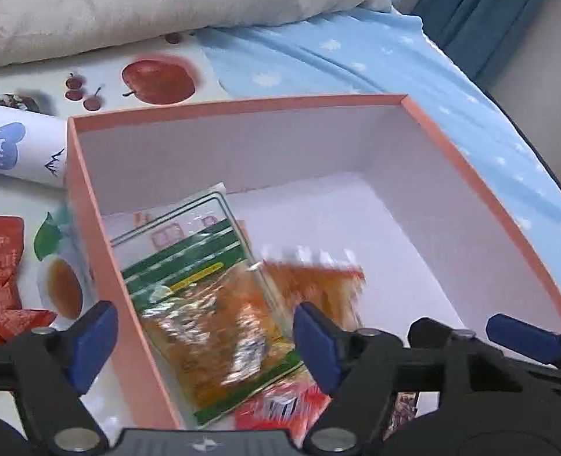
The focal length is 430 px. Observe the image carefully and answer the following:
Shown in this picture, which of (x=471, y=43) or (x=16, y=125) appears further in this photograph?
(x=471, y=43)

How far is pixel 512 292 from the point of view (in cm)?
36.8

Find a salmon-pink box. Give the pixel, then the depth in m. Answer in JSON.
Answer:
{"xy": [266, 153], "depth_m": 0.385}

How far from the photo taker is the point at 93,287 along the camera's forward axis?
0.908ft

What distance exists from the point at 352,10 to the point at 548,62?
1716 mm

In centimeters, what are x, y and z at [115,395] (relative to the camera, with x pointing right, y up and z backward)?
(-10.9, -11.7, -26.9)

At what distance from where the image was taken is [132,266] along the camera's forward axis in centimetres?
30.2

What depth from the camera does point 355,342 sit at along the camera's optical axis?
11.5 centimetres

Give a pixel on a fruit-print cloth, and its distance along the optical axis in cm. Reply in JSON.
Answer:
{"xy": [158, 77], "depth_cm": 46.9}

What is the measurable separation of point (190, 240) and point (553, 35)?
2297 mm

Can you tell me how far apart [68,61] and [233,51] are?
22.0cm

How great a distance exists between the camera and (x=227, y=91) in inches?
19.68

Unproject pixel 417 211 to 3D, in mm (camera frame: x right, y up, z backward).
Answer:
(146, 16, -449)

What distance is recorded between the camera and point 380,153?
469mm

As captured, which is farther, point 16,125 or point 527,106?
point 527,106

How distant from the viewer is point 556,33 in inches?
68.37

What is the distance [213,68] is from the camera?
0.515 metres

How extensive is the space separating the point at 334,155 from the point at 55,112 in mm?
289

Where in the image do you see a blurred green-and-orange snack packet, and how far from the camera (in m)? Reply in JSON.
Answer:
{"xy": [208, 304], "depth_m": 0.298}

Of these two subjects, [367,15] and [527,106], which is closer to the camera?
[367,15]
